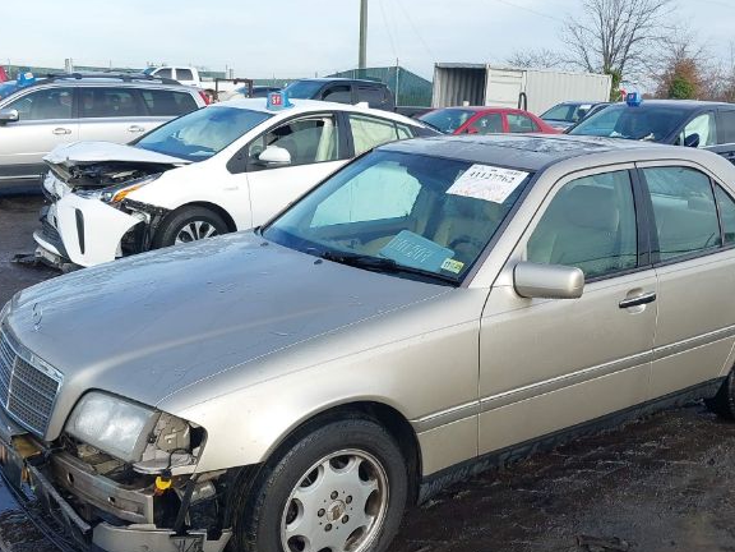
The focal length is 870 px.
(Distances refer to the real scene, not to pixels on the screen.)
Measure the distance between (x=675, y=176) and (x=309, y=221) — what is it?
1.93m

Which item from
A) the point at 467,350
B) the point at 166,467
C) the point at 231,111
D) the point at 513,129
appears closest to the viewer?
the point at 166,467

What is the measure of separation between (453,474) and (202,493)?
1.15 meters

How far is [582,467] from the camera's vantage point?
4498 millimetres

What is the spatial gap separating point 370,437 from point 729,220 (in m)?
2.66

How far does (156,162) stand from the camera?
7764 mm

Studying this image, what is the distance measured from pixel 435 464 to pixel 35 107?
33.2 feet

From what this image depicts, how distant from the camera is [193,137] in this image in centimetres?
843

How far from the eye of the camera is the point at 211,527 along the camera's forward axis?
292 centimetres

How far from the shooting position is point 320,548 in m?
3.22

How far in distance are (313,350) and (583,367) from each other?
56.5 inches

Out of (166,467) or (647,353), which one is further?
(647,353)

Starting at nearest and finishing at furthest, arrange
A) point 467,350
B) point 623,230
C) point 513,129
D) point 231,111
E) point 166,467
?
point 166,467 < point 467,350 < point 623,230 < point 231,111 < point 513,129

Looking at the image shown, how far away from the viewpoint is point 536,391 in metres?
3.76

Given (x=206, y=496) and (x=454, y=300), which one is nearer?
(x=206, y=496)

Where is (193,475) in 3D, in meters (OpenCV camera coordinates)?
(-0.57, 0.65, 2.85)

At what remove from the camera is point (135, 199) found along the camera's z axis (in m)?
7.22

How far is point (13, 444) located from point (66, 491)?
290mm

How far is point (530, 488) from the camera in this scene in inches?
167

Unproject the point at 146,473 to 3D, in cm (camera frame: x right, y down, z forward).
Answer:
(-71, 64, 282)

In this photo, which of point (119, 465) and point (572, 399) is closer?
point (119, 465)

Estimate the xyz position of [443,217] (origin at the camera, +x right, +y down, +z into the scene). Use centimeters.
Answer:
(35, -27, 401)

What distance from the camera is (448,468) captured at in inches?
140
